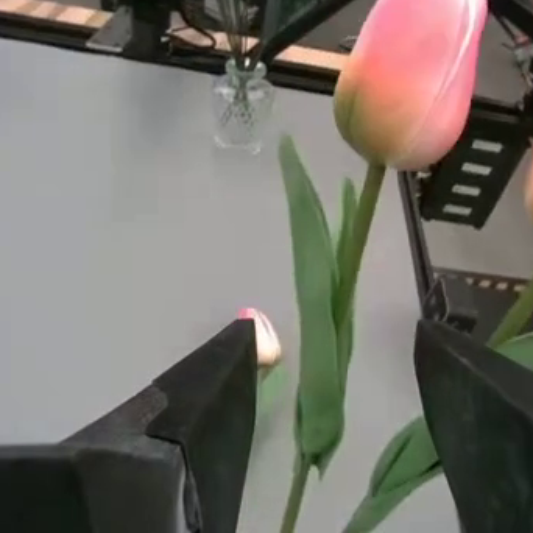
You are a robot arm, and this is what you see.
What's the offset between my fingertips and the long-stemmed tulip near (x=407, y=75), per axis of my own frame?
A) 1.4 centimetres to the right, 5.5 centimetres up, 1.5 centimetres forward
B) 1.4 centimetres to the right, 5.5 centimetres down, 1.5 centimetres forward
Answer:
A
